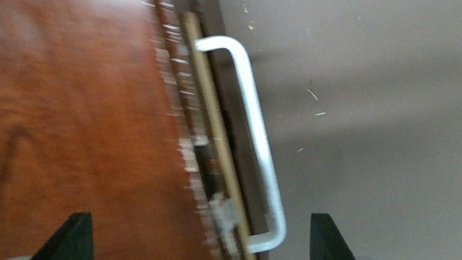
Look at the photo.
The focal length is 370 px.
Operator: Relative to the gripper's current aim, how far over and up or down is the handle at 259,243? Give it in centimetres.
Robot: Right by 3.5 centimetres / down by 6.7 centimetres.
Operator: Along the approach direction, how far must the gripper still advance to reach the handle at 259,243? Give it in centimetres.
Robot: About 10.5 centimetres.
